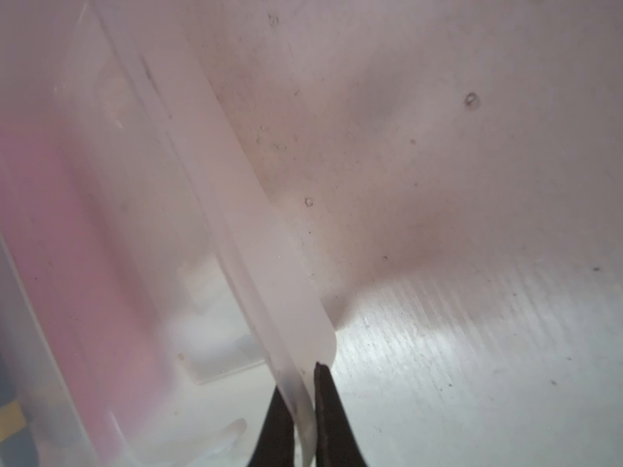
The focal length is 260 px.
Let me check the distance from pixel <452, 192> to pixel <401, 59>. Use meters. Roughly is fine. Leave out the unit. 0.05
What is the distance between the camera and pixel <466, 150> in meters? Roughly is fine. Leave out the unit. 0.10
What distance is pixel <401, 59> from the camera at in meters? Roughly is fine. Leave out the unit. 0.11
